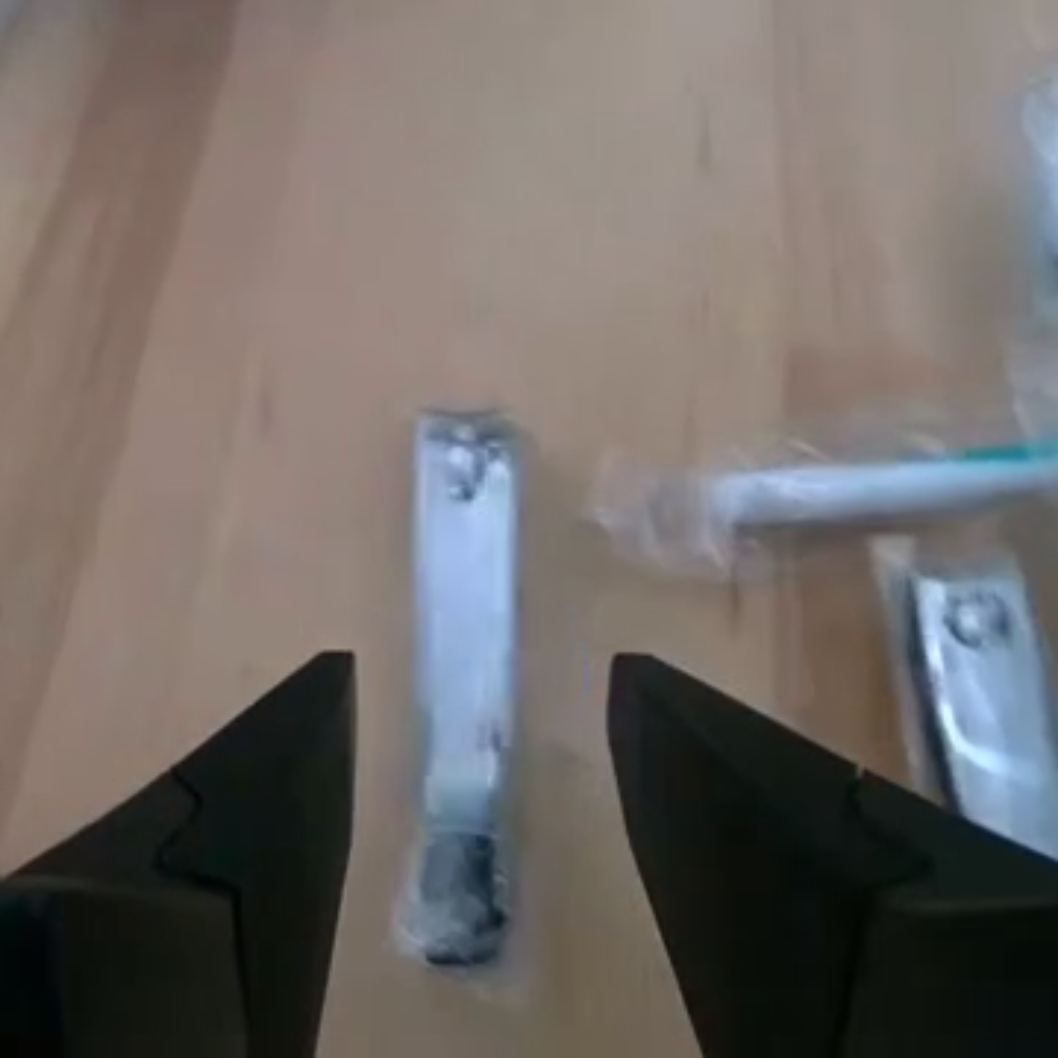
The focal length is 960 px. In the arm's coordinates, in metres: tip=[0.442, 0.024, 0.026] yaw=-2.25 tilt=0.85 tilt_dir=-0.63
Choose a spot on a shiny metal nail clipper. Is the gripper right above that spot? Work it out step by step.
Shiny metal nail clipper: pixel (456, 915)
Spot straight below the gripper: (486, 763)
Offset right in the image ≈ -0.004 m
Offset up in the image ≈ -0.020 m
Image right, in the arm's axes = (cos(yaw), sin(yaw)) = (cos(-2.25), sin(-2.25)) = (-0.628, -0.778)
Image up, in the arm's axes = (-sin(yaw), cos(yaw)) = (0.778, -0.628)
Move = offset right · image right + offset up · image up = -0.004 · (-0.628, -0.778) + (-0.020) · (0.778, -0.628) = (-0.013, 0.016) m
Target = tip + move = (0.442, 0.024) + (-0.013, 0.016) = (0.429, 0.040) m
Distance to move = √((-0.013)² + 0.016²) = 0.021 m
Lined up (within 0.02 m)? 0.021 ≥ 0.02, so no
